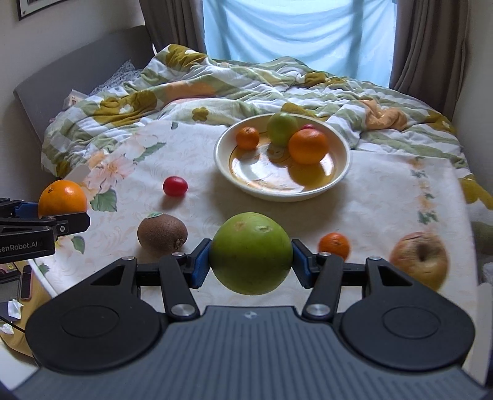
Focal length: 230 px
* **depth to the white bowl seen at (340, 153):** 318 mm.
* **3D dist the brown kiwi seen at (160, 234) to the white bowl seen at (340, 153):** 265 mm.
